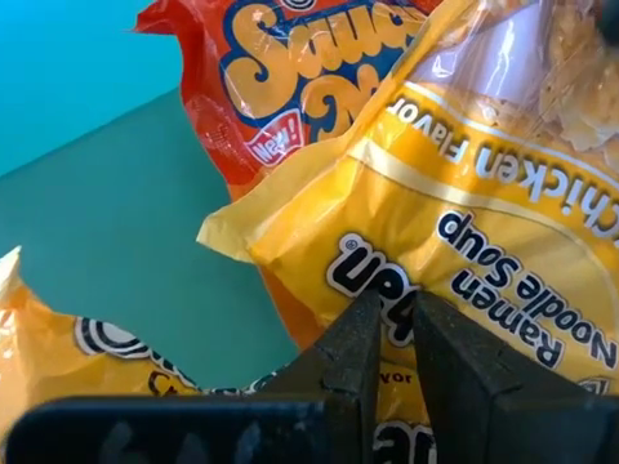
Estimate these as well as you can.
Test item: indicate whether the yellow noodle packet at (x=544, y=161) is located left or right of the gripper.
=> Right.
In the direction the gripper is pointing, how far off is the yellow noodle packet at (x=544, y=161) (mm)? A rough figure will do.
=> Around 7 mm.
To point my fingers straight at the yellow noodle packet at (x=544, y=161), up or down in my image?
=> Up.
